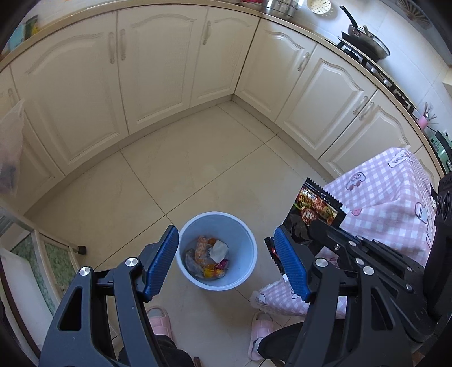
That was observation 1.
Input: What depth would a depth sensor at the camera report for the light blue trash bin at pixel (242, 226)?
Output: It's 540 millimetres away.
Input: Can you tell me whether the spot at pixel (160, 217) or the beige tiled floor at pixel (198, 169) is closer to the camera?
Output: The spot at pixel (160, 217) is in front.
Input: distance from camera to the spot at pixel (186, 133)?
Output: Somewhere near 1040 millimetres.
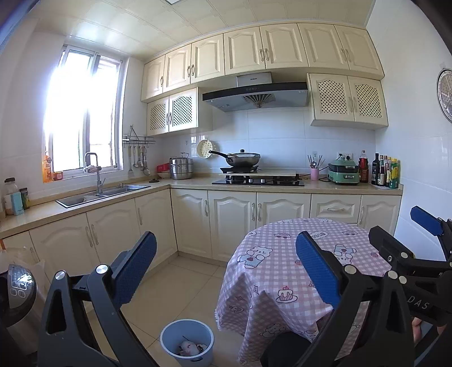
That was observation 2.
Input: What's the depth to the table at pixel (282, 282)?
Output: It's 376 millimetres away.
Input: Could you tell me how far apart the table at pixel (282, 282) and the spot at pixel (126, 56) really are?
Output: Around 2538 millimetres.
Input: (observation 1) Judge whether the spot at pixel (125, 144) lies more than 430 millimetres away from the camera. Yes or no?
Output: yes
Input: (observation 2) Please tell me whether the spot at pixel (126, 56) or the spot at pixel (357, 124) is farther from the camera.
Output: The spot at pixel (126, 56) is the farther one.
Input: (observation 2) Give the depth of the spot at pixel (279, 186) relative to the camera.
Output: About 1251 millimetres.
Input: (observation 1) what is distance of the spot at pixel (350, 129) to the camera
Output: Looks like 795 millimetres.
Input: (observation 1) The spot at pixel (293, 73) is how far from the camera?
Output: It's 855 millimetres away.
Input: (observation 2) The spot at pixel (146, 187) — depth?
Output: 1416 millimetres.
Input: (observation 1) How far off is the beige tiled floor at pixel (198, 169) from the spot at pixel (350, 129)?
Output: Somewhere around 925 millimetres.
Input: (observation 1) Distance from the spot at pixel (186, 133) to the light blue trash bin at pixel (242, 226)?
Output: approx 737 millimetres
